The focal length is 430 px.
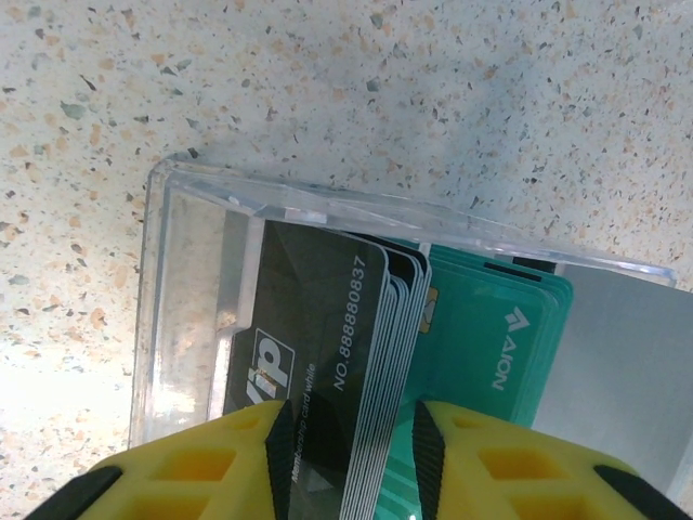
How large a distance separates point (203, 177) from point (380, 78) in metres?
0.059

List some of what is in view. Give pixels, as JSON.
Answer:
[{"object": "clear box", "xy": [185, 282]}]

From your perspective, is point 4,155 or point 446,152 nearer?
point 4,155

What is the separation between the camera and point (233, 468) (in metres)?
0.064

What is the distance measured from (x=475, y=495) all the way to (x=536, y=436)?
22mm

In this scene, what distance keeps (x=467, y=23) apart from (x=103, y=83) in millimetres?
105

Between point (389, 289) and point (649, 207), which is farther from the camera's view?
point (649, 207)

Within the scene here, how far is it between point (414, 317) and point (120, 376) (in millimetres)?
88

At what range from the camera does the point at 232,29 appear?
4.15 inches

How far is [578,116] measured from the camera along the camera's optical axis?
159mm

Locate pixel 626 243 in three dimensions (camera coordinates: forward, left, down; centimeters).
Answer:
(19.2, -12.7, -1.0)

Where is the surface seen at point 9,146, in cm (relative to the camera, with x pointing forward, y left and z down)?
(9.5, 7.6, -2.6)

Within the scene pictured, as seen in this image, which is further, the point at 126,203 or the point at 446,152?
the point at 446,152

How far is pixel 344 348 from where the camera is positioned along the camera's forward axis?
0.082 metres

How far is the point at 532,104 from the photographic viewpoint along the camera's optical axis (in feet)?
0.488

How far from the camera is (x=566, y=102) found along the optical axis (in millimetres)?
155

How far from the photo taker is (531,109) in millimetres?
149

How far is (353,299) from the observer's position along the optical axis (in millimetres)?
79
